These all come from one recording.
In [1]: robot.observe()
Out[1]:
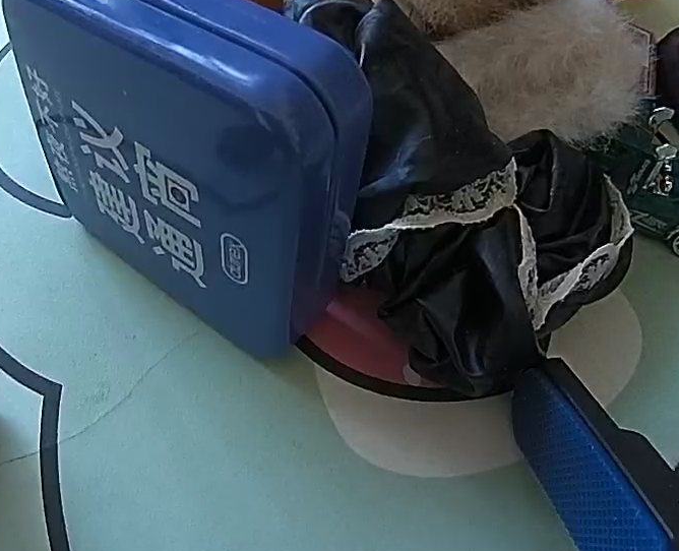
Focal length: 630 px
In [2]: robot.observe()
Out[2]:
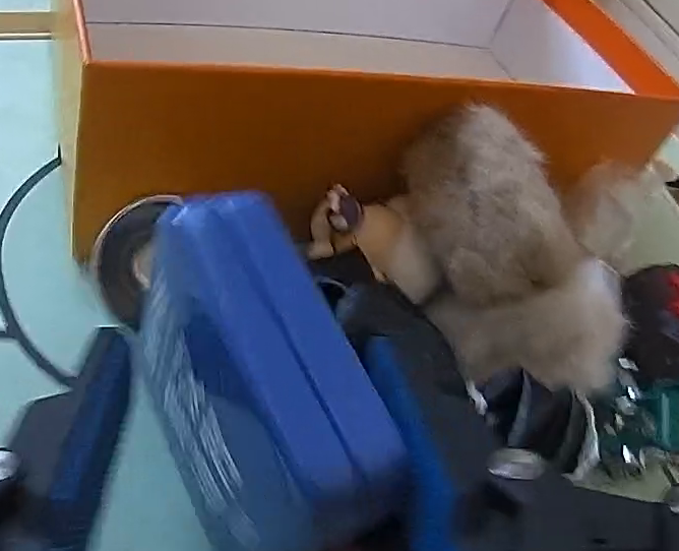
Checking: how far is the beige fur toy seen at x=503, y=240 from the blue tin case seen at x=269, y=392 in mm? 80 mm
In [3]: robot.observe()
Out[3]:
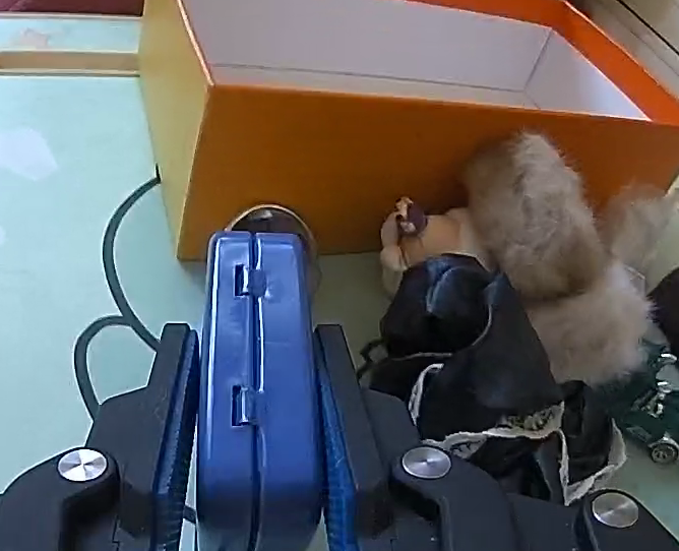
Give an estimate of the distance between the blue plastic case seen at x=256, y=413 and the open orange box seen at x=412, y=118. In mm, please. 118 mm
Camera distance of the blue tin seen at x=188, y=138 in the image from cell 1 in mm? 83 mm
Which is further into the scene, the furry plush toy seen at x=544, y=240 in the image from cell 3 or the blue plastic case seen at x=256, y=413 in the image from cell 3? the furry plush toy
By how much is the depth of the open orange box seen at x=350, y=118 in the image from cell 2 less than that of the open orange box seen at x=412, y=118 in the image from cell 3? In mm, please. 26 mm
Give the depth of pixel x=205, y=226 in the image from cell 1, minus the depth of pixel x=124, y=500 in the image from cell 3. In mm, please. 22 mm
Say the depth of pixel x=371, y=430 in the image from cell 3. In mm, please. 90 mm
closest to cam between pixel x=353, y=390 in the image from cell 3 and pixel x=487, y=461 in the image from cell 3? pixel x=353, y=390 in the image from cell 3
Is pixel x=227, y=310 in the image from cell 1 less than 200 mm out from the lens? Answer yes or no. yes
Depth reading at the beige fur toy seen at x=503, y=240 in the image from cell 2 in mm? 148 mm
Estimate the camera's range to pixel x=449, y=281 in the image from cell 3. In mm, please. 163 mm
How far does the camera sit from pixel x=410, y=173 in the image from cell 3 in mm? 204 mm
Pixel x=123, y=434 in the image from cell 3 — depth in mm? 84 mm
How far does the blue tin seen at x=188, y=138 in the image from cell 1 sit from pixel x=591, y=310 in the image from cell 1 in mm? 100 mm
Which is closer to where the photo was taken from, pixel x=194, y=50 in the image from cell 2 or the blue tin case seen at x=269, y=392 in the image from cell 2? the blue tin case seen at x=269, y=392 in the image from cell 2
